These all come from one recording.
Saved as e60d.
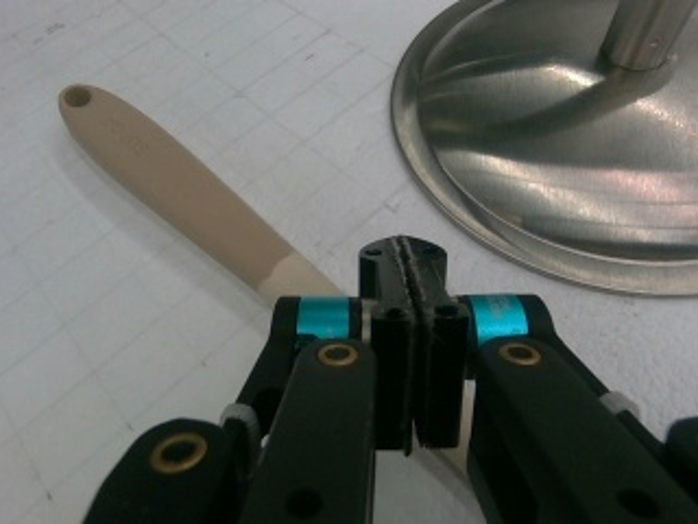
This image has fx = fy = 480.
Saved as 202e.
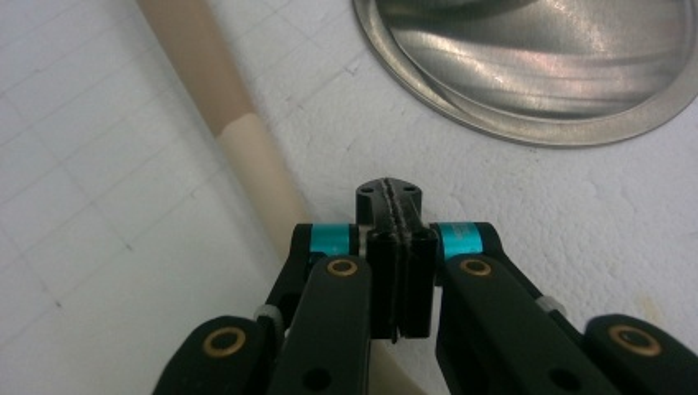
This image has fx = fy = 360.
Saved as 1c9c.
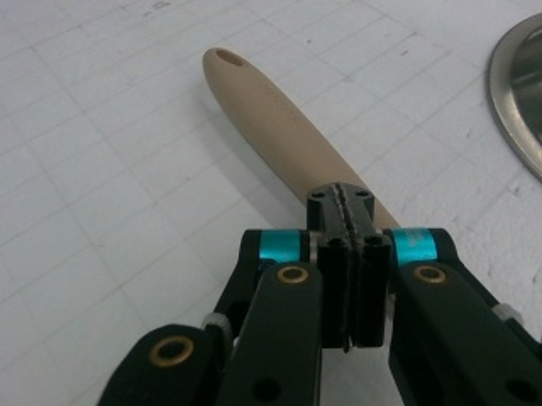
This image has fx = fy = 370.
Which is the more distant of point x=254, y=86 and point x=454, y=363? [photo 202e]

point x=254, y=86

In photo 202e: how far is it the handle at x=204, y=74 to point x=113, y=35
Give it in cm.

4.5

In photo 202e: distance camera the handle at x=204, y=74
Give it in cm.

12.8

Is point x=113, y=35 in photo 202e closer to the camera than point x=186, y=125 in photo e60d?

yes

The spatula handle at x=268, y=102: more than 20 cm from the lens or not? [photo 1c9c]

no

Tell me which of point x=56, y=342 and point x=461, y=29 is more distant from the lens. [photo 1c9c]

point x=461, y=29

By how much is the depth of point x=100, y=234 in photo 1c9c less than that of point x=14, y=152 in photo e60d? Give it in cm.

5.4

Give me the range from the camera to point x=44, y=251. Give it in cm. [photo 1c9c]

12.5

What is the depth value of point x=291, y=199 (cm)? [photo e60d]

15.4

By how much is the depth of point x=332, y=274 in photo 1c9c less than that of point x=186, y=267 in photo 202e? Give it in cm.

3.4

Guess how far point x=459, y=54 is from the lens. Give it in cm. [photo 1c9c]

16.1

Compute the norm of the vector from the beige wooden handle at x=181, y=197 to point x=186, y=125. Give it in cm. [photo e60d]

4.5

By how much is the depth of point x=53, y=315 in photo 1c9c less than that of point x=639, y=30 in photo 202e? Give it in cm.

2.2

